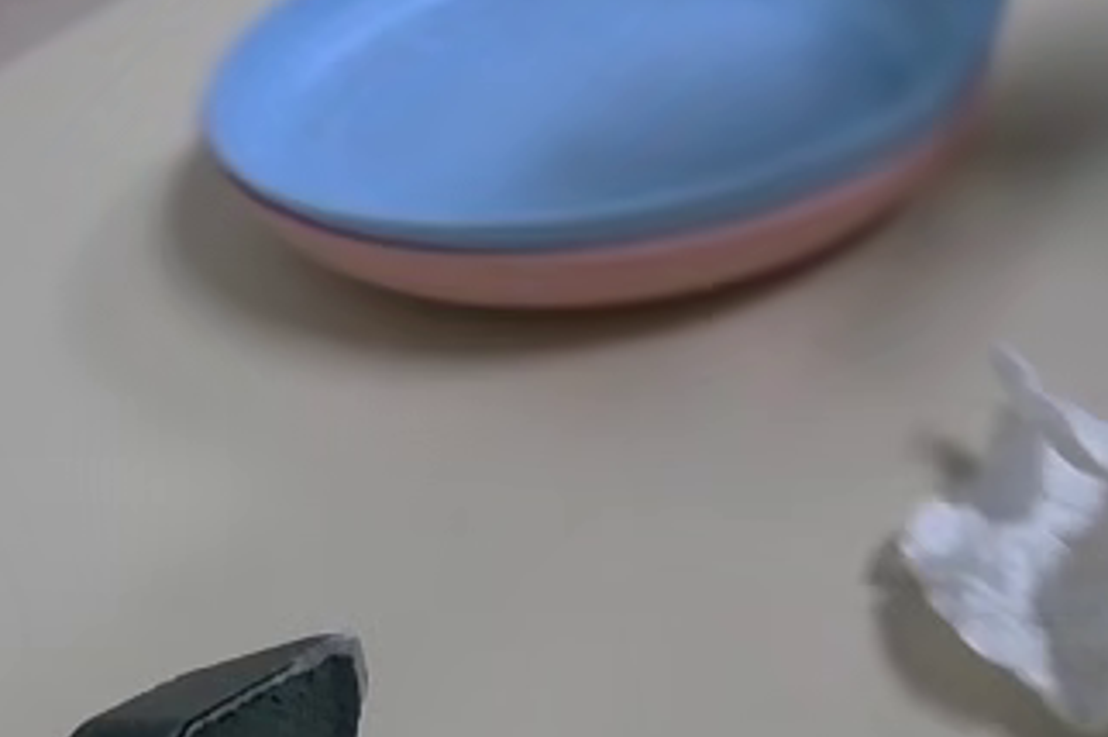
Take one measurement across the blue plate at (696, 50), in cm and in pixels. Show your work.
True size ≈ 18.9 cm
Edges: (208, 116), (1003, 10)
Size in the image = √((1003 − 208)² + (116 − 10)²) = 802 px
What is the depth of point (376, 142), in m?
0.341
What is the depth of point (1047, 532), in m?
0.209
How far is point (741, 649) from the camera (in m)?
0.218
